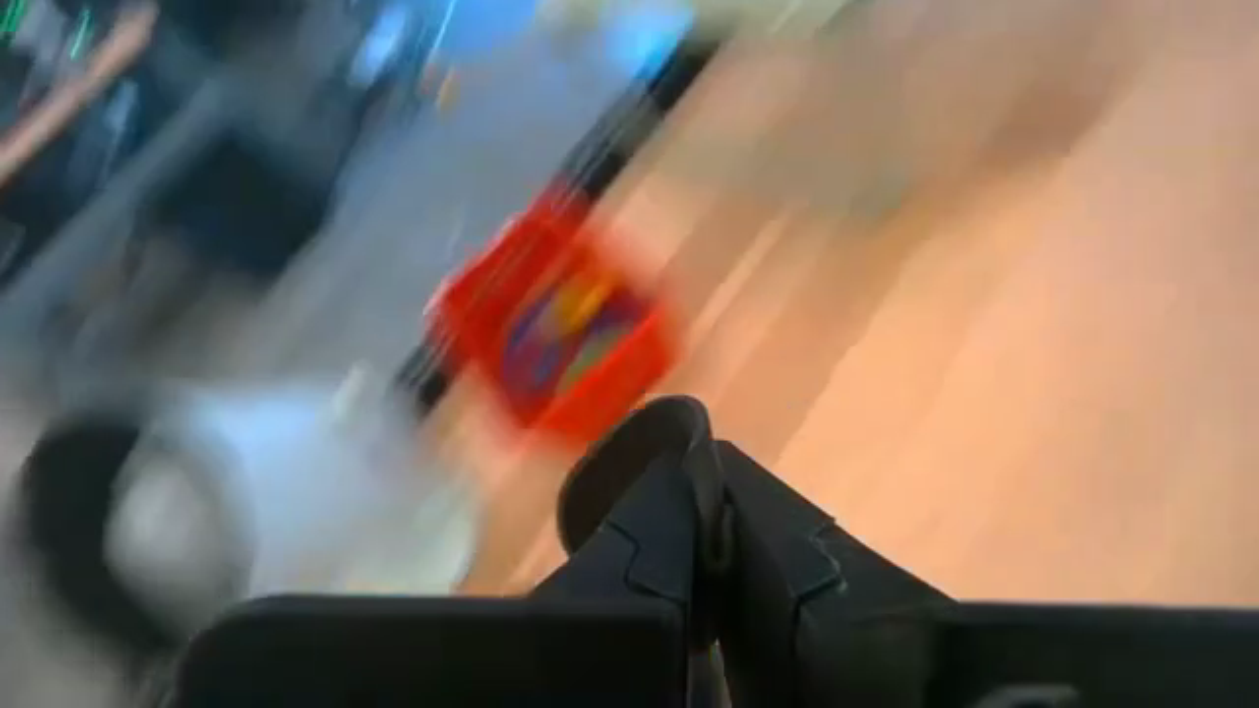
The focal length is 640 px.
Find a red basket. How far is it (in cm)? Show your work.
Position in the image: (547, 244)
Edge pixels: (494, 389), (620, 268)
Size in the image = sqrt((620 - 494)^2 + (389 - 268)^2) = 175 px
Actual size: about 10.9 cm
Depth = focal length * actual size / size in the image = 640 * 10.9 / 175 = 39.9 cm
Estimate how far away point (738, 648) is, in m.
0.080
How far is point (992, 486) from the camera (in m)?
0.271
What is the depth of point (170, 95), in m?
2.355
